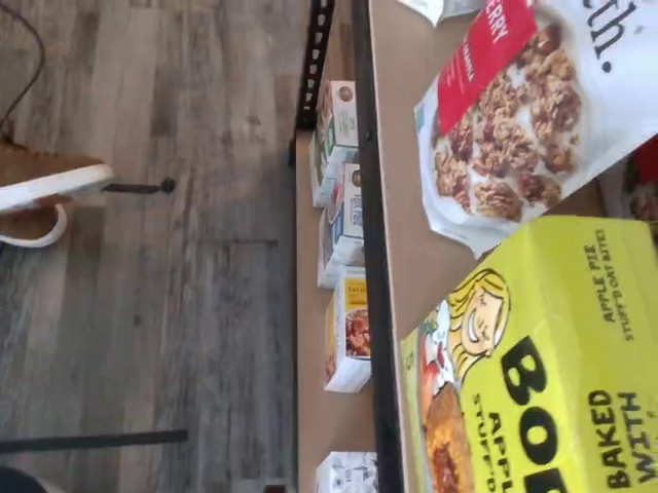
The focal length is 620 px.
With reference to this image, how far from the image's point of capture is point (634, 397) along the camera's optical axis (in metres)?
0.194

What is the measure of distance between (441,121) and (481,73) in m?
0.043

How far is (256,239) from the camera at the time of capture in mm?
1180

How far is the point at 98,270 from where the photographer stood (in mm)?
1108

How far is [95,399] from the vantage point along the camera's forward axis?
1011 mm

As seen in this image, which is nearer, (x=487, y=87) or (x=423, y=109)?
(x=487, y=87)

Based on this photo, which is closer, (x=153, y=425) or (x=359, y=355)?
(x=359, y=355)

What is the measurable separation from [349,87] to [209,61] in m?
0.492

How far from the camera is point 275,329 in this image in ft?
3.634

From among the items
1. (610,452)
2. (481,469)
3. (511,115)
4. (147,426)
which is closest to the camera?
(610,452)

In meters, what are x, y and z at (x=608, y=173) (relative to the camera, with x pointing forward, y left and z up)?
(0.409, -0.177, 0.056)

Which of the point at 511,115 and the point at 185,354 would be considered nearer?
the point at 511,115

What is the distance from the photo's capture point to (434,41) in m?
0.461

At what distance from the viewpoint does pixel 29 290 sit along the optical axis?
1.076 m

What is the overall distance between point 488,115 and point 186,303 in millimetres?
867

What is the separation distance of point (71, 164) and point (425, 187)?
782 millimetres

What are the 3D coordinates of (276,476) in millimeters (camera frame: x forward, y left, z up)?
(1001, 99, -351)

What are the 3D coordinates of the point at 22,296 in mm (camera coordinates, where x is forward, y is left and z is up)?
(1069, 540, -66)

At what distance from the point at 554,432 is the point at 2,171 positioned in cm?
99.7

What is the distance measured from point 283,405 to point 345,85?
0.539 metres

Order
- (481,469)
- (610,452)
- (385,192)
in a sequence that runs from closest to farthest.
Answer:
(610,452)
(481,469)
(385,192)

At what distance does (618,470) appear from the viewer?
185 mm

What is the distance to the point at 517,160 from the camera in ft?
1.031
